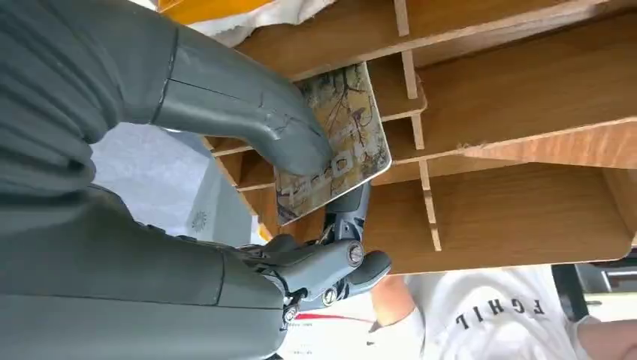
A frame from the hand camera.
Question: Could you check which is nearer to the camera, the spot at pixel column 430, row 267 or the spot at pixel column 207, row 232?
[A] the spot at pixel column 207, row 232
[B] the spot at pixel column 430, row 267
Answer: B

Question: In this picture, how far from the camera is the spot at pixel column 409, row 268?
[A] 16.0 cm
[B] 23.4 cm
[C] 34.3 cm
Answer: B

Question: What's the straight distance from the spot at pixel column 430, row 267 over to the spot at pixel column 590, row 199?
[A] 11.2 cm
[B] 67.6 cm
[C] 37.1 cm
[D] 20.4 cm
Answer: A

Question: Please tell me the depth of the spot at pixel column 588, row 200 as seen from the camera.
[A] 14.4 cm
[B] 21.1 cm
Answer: B

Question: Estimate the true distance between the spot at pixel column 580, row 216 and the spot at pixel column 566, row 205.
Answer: 1.0 cm.

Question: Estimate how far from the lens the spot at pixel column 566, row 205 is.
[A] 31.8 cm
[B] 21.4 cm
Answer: B

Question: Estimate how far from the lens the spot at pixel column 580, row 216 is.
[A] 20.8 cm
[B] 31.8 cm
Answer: A

